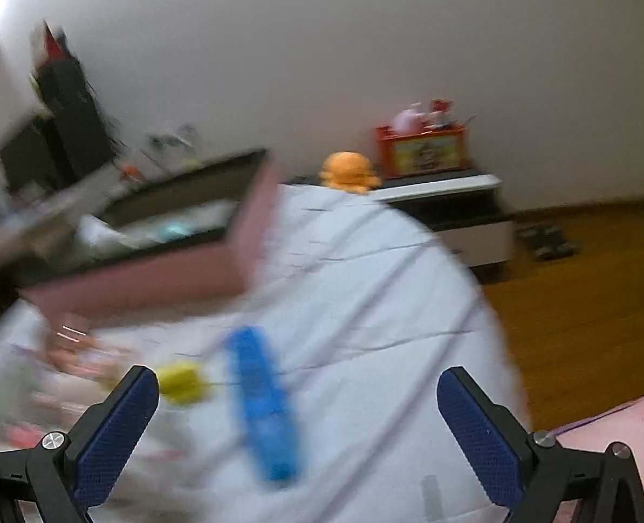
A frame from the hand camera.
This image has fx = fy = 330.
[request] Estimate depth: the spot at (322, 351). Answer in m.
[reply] The camera is 0.186 metres from the spot at (322, 351).
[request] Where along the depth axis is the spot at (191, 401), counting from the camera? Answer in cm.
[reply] Somewhere near 17.1 centimetres.
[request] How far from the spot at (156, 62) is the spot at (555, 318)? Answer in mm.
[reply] Roughly 1864 millimetres in a straight line.
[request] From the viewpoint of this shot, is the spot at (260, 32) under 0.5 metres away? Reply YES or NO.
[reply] NO.
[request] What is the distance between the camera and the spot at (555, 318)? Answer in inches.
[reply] Approximately 38.0 inches.
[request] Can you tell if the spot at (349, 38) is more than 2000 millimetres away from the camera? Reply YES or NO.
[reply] NO.
